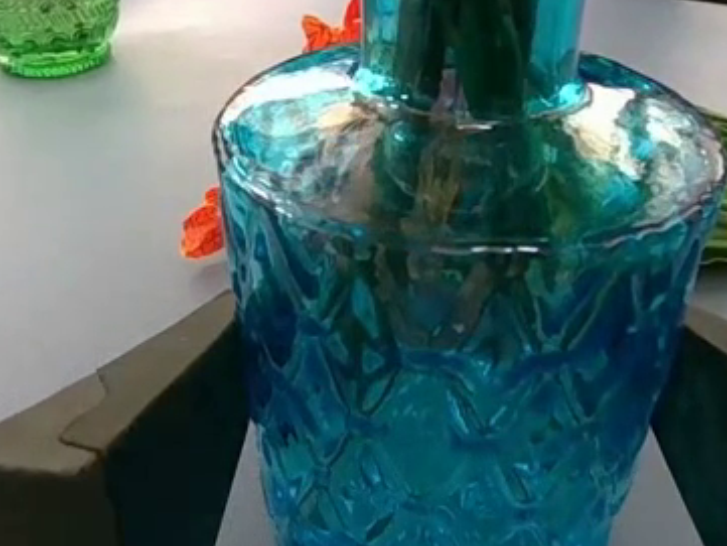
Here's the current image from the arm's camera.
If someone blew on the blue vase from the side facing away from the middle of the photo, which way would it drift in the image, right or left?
left
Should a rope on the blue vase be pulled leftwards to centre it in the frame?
yes
